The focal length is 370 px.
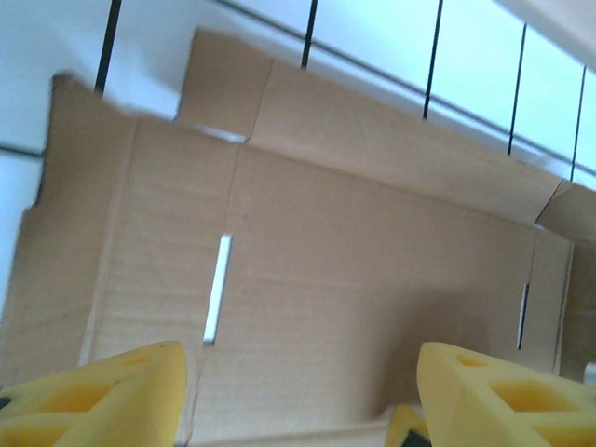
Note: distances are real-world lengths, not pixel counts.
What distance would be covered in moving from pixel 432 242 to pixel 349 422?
13.6 cm

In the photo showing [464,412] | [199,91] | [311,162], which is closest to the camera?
[464,412]

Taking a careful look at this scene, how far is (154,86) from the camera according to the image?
0.585 feet

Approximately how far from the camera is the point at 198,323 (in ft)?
0.627

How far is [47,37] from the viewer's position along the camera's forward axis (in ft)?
0.518

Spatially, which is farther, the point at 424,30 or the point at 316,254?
the point at 424,30

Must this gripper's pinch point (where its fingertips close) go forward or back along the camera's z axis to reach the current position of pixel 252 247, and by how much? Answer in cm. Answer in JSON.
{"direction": "forward", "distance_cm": 11.0}

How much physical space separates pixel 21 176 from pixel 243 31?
129 millimetres

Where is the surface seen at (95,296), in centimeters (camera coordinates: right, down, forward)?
(-9.3, 3.3, 16.9)

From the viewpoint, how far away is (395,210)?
0.251 m

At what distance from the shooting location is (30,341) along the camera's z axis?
158mm

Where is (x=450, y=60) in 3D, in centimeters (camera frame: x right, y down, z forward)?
(11.4, -12.2, 27.2)

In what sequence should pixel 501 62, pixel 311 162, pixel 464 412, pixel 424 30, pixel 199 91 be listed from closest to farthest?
pixel 464 412
pixel 199 91
pixel 311 162
pixel 424 30
pixel 501 62

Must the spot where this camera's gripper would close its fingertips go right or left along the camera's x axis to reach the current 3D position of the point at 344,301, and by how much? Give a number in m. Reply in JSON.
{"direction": "right", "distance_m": 0.029}

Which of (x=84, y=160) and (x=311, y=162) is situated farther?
(x=311, y=162)

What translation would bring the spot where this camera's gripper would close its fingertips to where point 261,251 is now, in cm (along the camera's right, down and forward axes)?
(-2.1, -1.9, 11.3)

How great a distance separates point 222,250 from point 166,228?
0.031m

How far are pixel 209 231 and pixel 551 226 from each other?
31.8cm

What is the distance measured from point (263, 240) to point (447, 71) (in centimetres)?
19.0

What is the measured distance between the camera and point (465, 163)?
0.282m

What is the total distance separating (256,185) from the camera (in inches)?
8.04

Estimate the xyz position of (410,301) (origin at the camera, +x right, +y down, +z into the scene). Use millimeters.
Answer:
(80, 53, 259)

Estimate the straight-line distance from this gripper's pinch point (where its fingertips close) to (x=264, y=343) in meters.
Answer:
0.121

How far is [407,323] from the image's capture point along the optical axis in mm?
259

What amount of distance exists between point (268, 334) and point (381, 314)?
0.082m

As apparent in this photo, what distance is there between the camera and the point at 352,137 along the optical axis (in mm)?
233

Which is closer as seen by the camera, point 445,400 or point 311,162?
point 445,400
